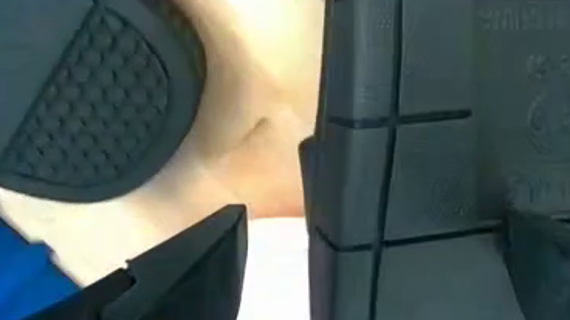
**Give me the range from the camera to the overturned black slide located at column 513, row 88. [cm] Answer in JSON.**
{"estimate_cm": 10.2}

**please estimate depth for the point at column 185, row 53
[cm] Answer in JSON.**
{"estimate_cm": 15.9}

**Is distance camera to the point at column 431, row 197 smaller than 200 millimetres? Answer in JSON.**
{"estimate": true}

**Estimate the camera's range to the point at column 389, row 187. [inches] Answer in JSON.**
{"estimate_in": 4.1}

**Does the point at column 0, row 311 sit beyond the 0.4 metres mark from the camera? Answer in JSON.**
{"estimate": false}

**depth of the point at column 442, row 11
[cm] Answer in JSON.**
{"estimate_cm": 9.8}

